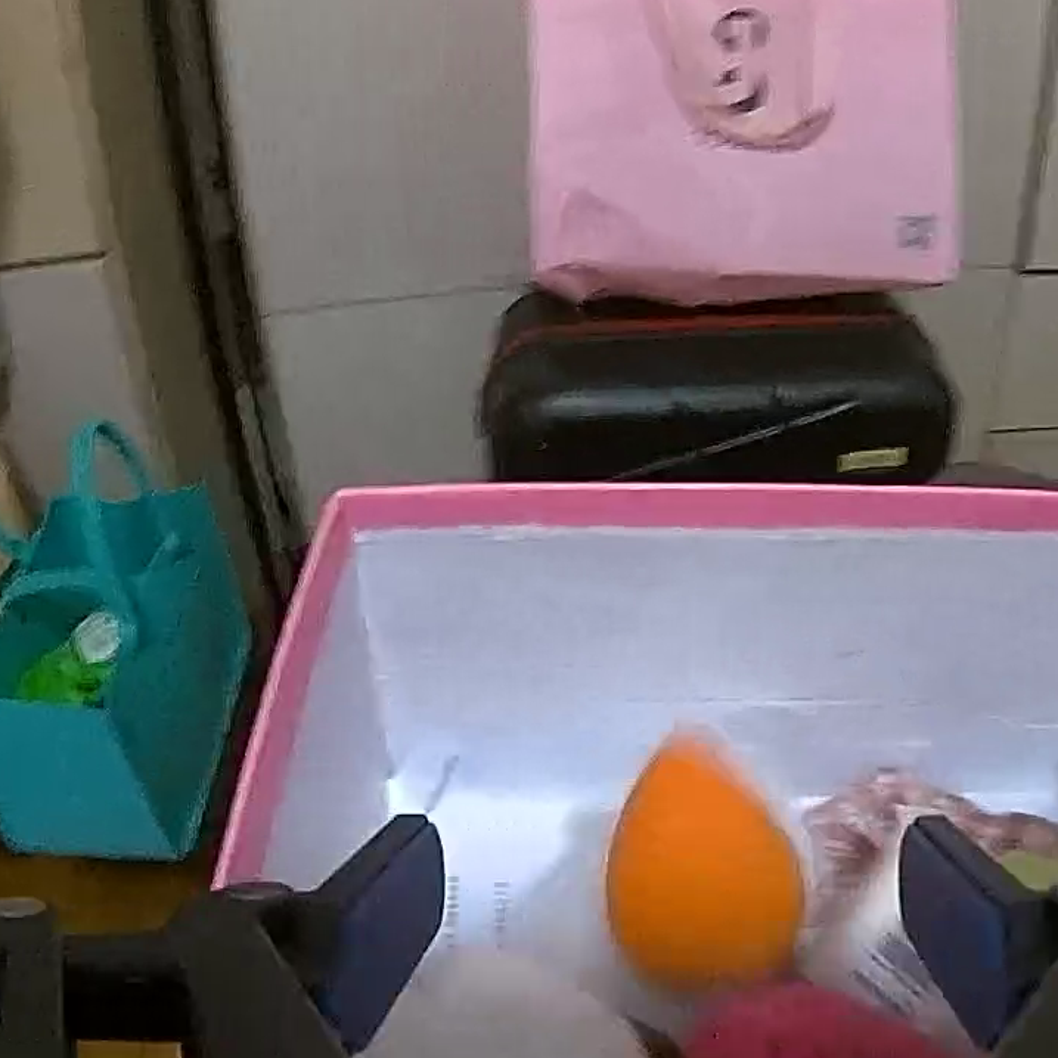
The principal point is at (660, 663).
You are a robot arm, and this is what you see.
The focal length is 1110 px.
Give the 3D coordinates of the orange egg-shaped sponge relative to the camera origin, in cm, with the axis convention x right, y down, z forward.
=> (0.8, 5.6, 21.0)
